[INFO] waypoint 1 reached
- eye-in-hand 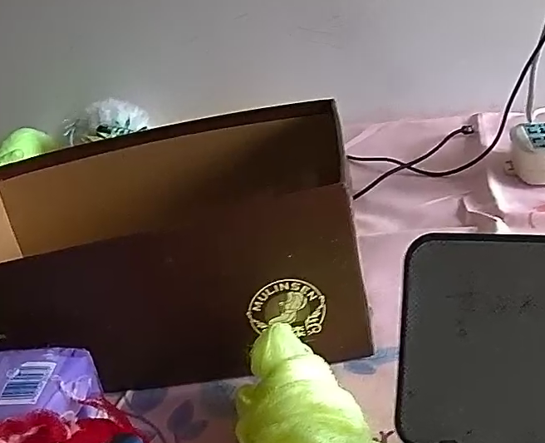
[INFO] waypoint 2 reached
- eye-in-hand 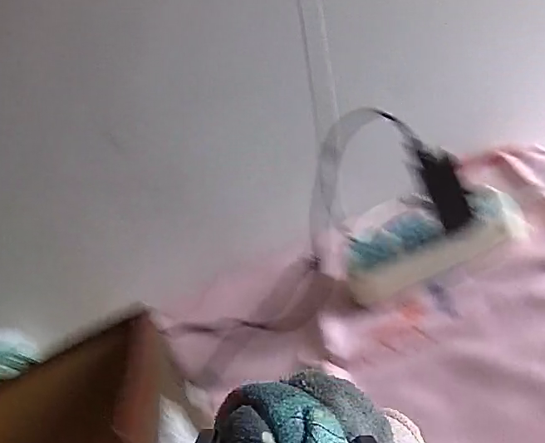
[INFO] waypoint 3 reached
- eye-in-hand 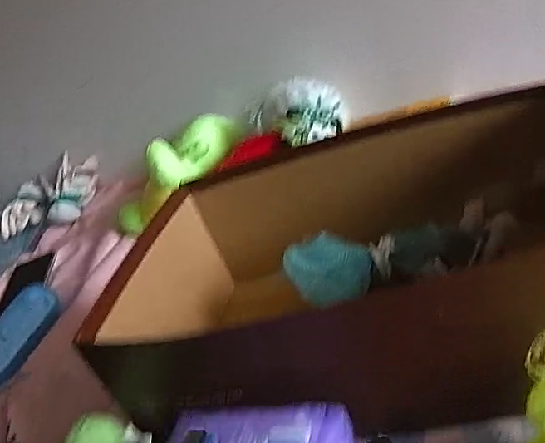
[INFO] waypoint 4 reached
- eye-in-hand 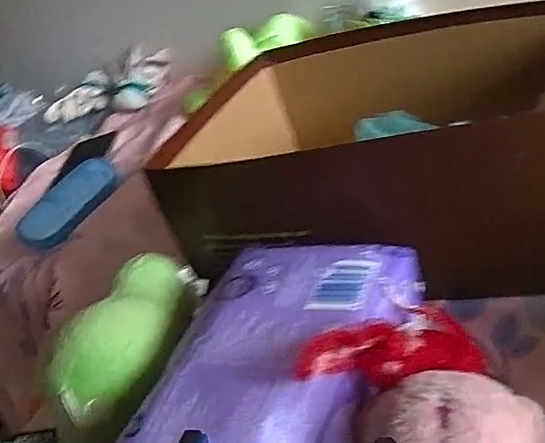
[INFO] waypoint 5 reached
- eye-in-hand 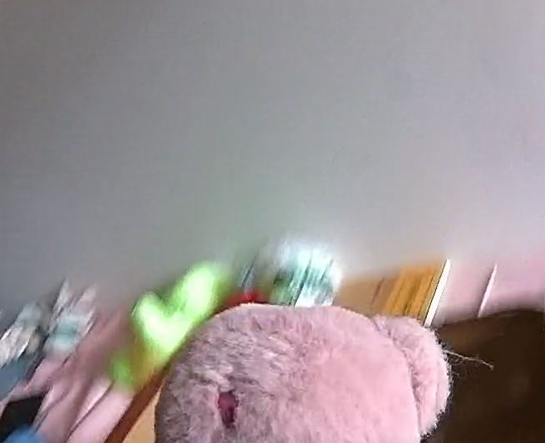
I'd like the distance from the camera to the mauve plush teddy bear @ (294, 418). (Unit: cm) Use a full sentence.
From the viewpoint of this photo, the mauve plush teddy bear @ (294, 418) is 11.4 centimeters away.
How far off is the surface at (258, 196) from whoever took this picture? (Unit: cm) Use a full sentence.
Along the camera's viewing axis, the surface at (258, 196) is 78.1 centimeters out.
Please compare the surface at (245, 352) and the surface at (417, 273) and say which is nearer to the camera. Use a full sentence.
The surface at (245, 352) and the surface at (417, 273) differ in depth, and the closer of them is the surface at (245, 352).
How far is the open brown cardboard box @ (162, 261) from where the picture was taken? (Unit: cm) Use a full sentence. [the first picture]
The open brown cardboard box @ (162, 261) is at a depth of 32.8 centimeters.
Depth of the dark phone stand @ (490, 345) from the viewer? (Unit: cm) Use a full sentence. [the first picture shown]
The dark phone stand @ (490, 345) is at a depth of 21.8 centimeters.
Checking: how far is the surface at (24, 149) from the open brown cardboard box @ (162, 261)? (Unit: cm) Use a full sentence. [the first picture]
As the crow flies, the surface at (24, 149) to the open brown cardboard box @ (162, 261) is 56.0 centimeters.
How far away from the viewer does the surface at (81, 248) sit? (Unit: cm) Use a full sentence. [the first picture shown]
The surface at (81, 248) sits 32.2 centimeters from the camera.
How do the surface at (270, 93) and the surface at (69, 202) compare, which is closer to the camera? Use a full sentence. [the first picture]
Measured from the camera, the closer of the surface at (270, 93) and the surface at (69, 202) is the surface at (69, 202).
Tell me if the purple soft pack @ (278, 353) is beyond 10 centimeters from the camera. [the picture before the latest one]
yes
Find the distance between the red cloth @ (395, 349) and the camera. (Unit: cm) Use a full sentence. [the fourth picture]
The red cloth @ (395, 349) is at a depth of 23.4 centimeters.
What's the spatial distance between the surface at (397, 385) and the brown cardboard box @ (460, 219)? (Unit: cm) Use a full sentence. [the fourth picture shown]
The direct distance between the surface at (397, 385) and the brown cardboard box @ (460, 219) works out to 11.3 centimeters.
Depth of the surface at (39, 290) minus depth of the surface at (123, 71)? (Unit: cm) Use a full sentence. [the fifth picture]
The offset in depth of the surface at (39, 290) relative to the surface at (123, 71) is 25.3 centimeters.
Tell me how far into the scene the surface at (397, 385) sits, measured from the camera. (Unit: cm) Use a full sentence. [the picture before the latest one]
Looking through the camera, the surface at (397, 385) is about 22.2 centimeters away.
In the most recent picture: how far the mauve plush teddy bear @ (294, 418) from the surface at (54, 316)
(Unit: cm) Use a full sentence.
The distance separating the mauve plush teddy bear @ (294, 418) and the surface at (54, 316) is roughly 94.1 centimeters.
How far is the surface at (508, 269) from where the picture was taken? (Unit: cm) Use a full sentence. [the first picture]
Judging by eye, the surface at (508, 269) is 22.0 centimeters from the camera.
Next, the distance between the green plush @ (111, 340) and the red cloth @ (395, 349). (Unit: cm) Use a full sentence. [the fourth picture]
A straight line from the green plush @ (111, 340) to the red cloth @ (395, 349) would be 14.9 centimeters long.
